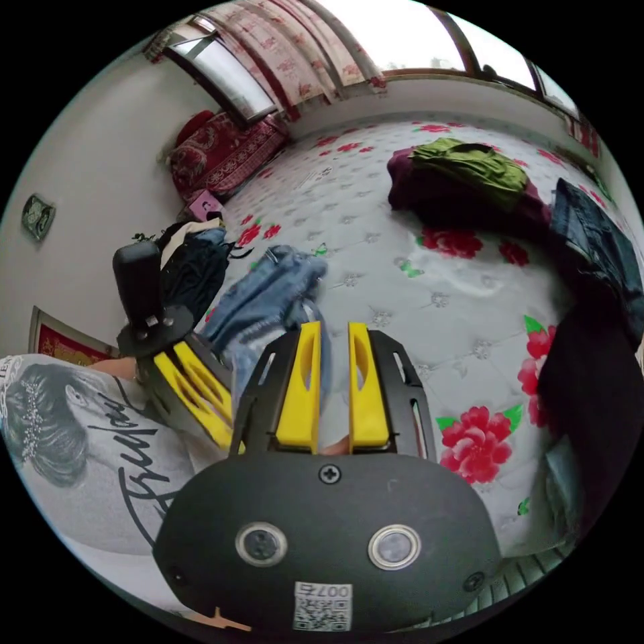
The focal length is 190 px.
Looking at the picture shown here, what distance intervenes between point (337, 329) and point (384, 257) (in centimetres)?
18.2

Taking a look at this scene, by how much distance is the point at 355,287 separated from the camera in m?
0.369

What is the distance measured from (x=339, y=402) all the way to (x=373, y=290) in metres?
0.213

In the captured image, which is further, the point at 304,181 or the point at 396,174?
the point at 304,181

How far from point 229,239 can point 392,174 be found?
2.413 feet

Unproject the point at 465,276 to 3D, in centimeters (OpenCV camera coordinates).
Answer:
(26.4, -9.8, 28.4)

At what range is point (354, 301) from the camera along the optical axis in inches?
14.07

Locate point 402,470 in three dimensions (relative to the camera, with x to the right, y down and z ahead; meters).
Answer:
(0.023, 0.041, 0.043)

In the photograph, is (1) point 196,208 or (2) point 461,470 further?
(1) point 196,208

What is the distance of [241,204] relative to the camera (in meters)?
0.933

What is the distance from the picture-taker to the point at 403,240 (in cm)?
36.6

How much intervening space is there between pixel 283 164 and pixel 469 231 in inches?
50.26

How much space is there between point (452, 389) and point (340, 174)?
31.85 inches

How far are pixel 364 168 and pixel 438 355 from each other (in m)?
0.723

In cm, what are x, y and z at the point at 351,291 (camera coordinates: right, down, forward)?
(5.7, -7.5, 36.8)

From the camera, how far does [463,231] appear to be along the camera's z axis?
313mm

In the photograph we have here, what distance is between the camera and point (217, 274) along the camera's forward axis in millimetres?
625

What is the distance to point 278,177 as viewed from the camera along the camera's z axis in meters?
0.880

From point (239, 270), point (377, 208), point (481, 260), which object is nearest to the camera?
point (481, 260)

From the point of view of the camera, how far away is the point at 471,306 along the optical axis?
0.263 meters

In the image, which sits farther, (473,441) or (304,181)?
(304,181)

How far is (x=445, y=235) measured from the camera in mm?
327

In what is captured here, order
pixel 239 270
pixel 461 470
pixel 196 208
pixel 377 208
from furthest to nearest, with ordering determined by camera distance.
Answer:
pixel 196 208 → pixel 239 270 → pixel 377 208 → pixel 461 470
